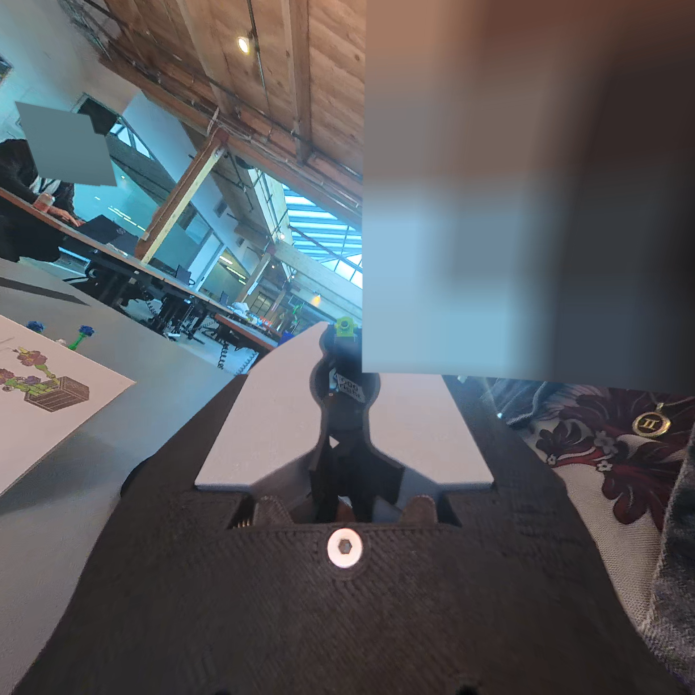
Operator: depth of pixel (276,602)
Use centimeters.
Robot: 4.3
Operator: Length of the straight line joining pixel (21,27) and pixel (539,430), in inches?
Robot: 239.6
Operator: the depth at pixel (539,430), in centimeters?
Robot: 21.2
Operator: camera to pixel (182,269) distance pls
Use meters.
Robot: 4.598
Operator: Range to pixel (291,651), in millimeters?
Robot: 39
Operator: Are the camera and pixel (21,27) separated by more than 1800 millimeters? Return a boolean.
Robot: True
